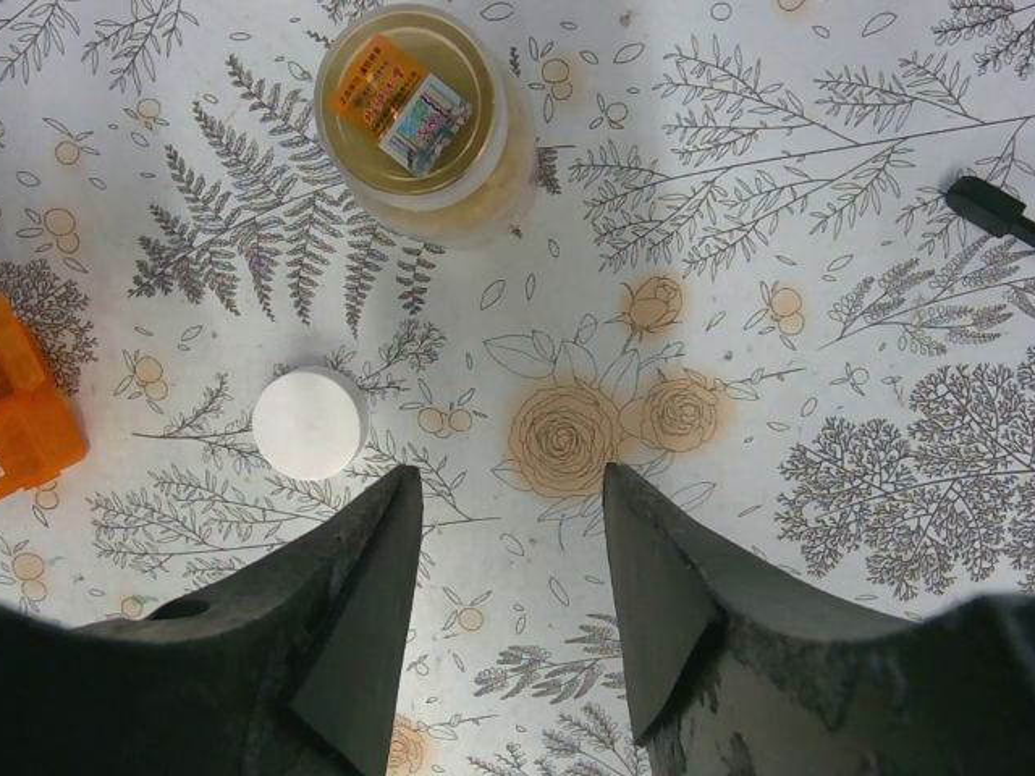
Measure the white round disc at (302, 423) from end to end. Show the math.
True size ~ 4.1 cm
Edge pixels: (253, 423), (367, 423)
Size in the image = 367 - 253 = 114 px
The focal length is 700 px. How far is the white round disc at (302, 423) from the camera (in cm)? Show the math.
Depth = focal length * true size / size in the image = 700 * 4.1 / 114 = 25.2 cm
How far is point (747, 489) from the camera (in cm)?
25.0
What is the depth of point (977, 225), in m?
0.228
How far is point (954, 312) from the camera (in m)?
0.236
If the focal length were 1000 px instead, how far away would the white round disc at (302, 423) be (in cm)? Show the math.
Depth = focal length * true size / size in the image = 1000 * 4.1 / 114 = 36.0 cm
